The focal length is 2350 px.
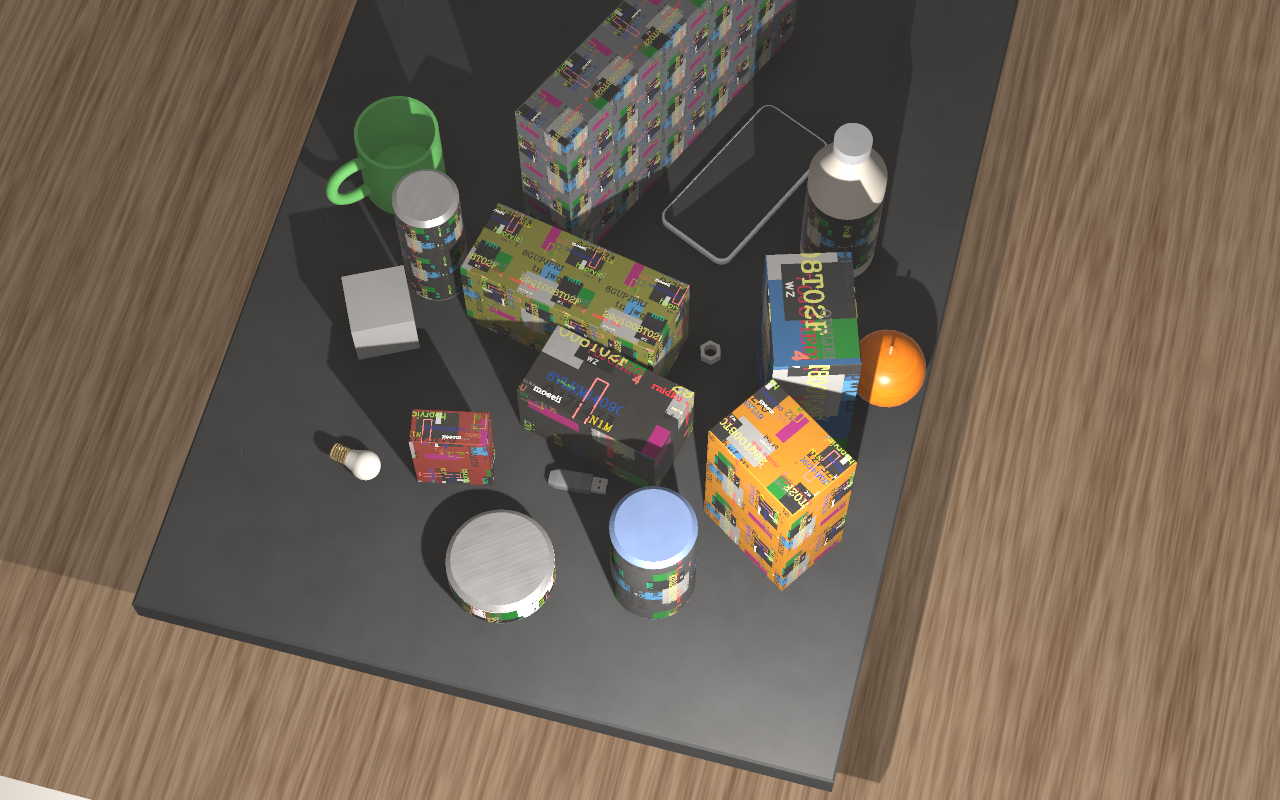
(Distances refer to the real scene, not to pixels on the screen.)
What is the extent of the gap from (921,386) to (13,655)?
48.48 inches

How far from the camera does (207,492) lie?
74.28 inches

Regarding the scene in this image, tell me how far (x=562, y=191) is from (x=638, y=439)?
0.21 metres

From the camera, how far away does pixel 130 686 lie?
2626 millimetres

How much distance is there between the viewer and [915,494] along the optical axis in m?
2.72

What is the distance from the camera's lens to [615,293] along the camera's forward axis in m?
1.85

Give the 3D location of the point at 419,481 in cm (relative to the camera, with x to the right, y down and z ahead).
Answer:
(-17.7, 6.5, 188.8)

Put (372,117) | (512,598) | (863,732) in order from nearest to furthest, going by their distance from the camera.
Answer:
(512,598) < (372,117) < (863,732)

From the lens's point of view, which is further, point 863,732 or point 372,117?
point 863,732

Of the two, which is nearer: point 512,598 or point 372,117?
point 512,598

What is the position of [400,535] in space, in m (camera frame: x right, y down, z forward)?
(-0.191, 0.108, 1.871)

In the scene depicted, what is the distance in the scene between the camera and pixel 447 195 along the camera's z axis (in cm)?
184.5

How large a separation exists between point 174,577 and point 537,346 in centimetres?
34.6

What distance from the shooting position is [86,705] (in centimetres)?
261.7

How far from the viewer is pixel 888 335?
188.2 centimetres

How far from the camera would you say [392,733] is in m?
2.60

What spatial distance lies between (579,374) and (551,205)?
0.15 meters

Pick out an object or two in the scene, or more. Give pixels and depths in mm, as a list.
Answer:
- box (811, 335): 1744 mm
